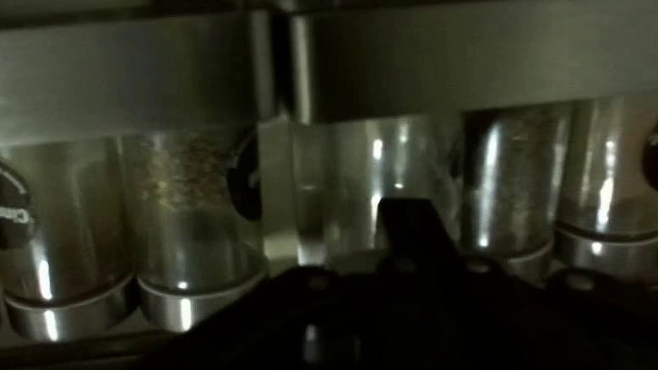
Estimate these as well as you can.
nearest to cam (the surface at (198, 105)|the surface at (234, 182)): surface at (198, 105)
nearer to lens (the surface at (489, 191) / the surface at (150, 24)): surface at (150, 24)
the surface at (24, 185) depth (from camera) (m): 0.172
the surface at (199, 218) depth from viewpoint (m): 0.186
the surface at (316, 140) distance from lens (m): 0.223
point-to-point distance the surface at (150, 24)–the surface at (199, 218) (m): 0.073
